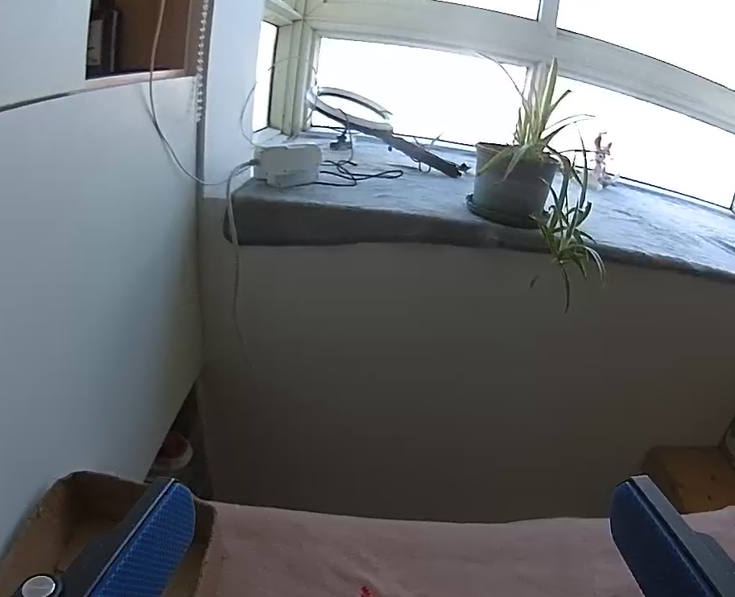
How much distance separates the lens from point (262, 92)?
1.23 metres

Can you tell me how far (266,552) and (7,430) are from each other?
0.26 metres

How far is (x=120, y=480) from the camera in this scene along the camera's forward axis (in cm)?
37.3

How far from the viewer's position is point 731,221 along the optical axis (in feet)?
4.14

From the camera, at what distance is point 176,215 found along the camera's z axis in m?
0.68

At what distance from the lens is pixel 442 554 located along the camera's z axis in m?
0.42

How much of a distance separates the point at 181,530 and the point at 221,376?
79.2 centimetres

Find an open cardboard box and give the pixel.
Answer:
(92, 527)

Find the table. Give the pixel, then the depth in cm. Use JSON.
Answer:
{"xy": [494, 575], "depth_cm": 39.5}

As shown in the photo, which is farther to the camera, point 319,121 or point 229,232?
point 319,121

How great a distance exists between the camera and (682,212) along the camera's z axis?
1196mm

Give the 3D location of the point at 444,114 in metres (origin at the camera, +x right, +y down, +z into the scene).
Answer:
(0.218, -0.541, 1.353)

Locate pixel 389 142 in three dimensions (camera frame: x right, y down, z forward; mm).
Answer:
(47, -367, 1115)

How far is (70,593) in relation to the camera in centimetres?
6.3

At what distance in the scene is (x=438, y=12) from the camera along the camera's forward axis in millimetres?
1216

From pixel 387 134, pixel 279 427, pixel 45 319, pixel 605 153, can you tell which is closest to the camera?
pixel 45 319

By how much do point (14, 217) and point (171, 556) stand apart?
1.182 feet

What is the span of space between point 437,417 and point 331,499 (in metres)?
0.30

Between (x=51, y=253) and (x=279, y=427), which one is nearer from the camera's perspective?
(x=51, y=253)
